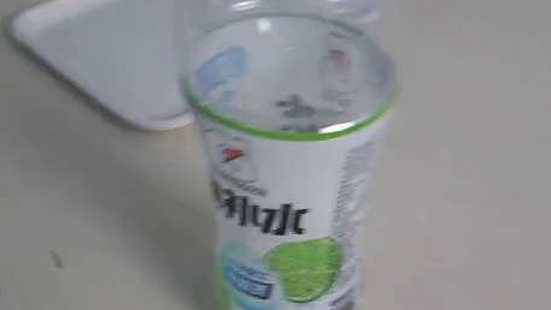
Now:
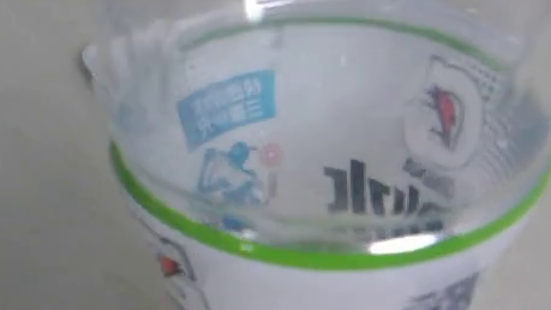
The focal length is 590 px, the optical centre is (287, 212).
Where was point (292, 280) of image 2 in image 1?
[299, 148]
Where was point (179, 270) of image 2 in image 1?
[241, 154]
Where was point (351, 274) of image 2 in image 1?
[324, 142]
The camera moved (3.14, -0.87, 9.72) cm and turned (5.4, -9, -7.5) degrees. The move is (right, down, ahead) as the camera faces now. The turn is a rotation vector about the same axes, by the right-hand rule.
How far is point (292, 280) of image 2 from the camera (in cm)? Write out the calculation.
Match in image 1: (299, 148)
Lens distortion: small
Corrected for the turn = (299, 148) rotated by (-5.4, 9, 7.5) degrees = (397, 211)
Parallax in x = 397 - 292 = 105 px
Pixels from centre = 397 - 287 = 110 px
Depth = (focal length * move right - pixels from centre * move ahead) / parallax = (590 * 3.14 - 110 * 9.72) / 105 = (1852.6 - 1069.2) / 105 = 783.4 / 105 = 7.5 cm
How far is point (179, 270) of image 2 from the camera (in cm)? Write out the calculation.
Match in image 1: (241, 154)
Lens distortion: small
Corrected for the turn = (241, 154) rotated by (-5.4, 9, 7.5) degrees = (338, 210)
Parallax in x = 338 - 179 = 159 px
Pixels from centre = 338 - 287 = 51 px
Depth = (focal length * move right - pixels from centre * move ahead) / parallax = (590 * 3.14 - 51 * 9.72) / 159 = (1852.6 - 495.72) / 159 = 1356.88 / 159 = 8.5 cm
